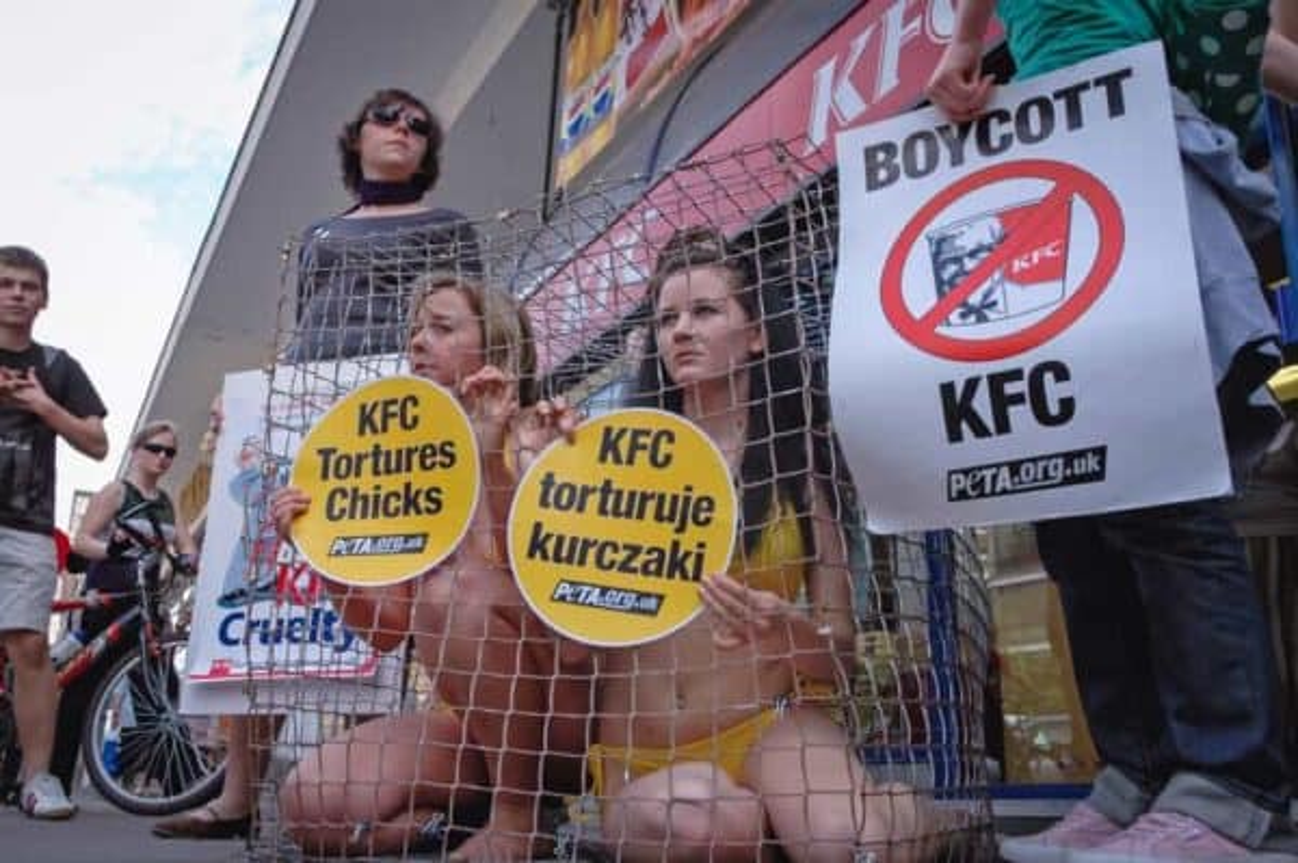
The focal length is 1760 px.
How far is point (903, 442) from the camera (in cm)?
283.5
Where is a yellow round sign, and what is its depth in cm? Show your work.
Location: (621, 528)
Edge pixels: (550, 626), (695, 427)
Size in pixels = sqrt((695 - 550)^2 + (626 - 427)^2) = 246 px
Physical size ≈ 41.5 cm
Distance = focal length * physical size / size in pixels = 1760 * 41.5 / 246 = 296.9 cm
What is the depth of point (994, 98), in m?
2.937
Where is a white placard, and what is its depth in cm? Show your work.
Location: (1024, 308)
Edge pixels: (1002, 520), (1050, 74)
Size in pixels = sqrt((1050 - 1002)^2 + (520 - 74)^2) = 449 px
Physical size ≈ 71.3 cm
Distance = focal length * physical size / size in pixels = 1760 * 71.3 / 449 = 279.5 cm
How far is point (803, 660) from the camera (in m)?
2.988
